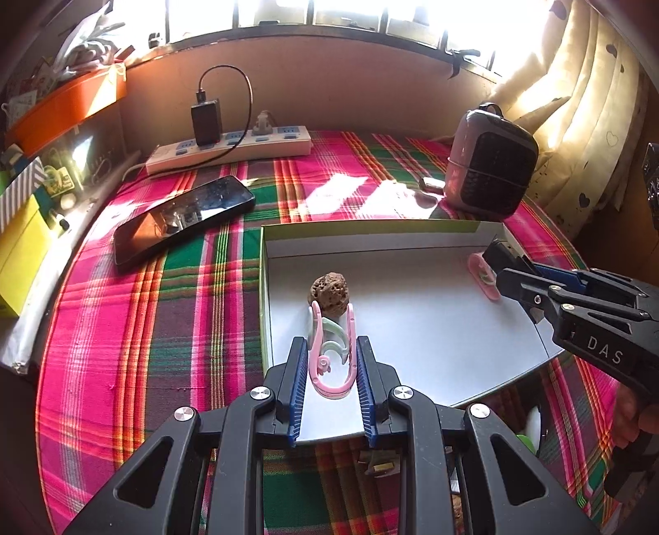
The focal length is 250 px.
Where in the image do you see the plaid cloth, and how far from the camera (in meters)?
(164,313), 0.166 meters

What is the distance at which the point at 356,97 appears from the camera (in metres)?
0.403

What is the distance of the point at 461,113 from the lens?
1.393ft

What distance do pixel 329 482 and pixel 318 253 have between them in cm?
16.9

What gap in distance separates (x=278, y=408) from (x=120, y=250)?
23.0 cm

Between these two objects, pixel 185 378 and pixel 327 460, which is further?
pixel 185 378

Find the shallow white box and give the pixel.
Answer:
(419,313)

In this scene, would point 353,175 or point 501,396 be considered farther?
point 353,175

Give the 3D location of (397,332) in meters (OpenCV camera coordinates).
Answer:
(0.048, 0.037, 0.173)

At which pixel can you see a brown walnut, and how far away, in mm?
(329, 294), 157 mm

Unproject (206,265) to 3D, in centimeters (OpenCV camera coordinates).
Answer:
(-10.3, -1.2, 19.7)

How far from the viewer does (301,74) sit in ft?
1.165

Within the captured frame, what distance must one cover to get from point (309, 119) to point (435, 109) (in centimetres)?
27.3

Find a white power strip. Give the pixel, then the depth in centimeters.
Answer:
(274,149), 31.8 centimeters

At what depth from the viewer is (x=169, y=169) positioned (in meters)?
0.291

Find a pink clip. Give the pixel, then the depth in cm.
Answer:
[325,366], 11.2 cm

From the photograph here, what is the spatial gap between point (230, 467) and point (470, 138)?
31.4 centimetres

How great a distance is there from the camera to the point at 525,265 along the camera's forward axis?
0.139 meters

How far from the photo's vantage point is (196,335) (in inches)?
6.25

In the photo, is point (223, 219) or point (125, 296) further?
point (223, 219)

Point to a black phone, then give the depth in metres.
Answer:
(185,216), 0.218 metres

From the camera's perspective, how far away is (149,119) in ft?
1.106

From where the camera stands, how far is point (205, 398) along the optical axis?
0.437 ft
